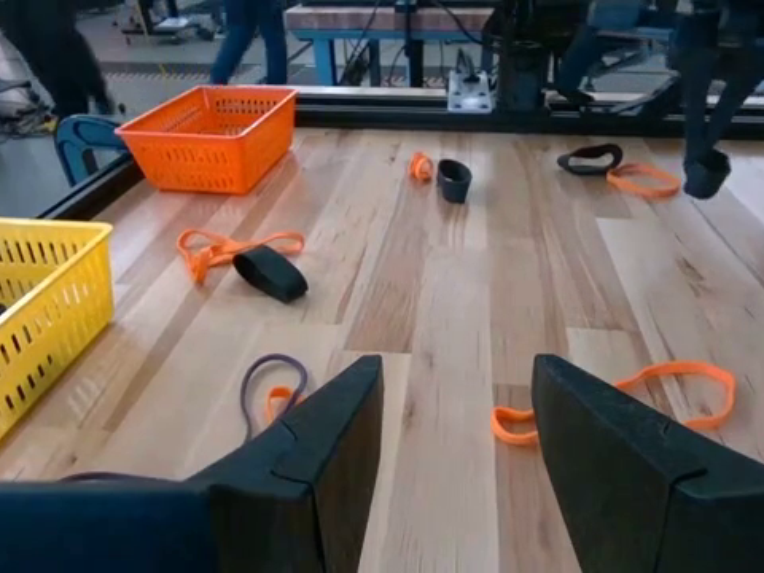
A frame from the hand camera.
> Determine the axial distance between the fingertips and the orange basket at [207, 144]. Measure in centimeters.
34.1 cm more.
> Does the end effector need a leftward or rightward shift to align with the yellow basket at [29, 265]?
Left, no doubt.
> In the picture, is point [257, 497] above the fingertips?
No.
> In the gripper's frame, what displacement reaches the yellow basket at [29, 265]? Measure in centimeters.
Move the gripper 24.0 cm to the left, 3.3 cm down and 19.1 cm forward.
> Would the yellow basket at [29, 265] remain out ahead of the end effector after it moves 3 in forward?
Yes
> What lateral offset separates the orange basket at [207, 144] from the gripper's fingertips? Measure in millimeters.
Approximately 184 mm to the left.
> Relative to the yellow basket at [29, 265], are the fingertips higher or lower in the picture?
The fingertips are lower in the picture.
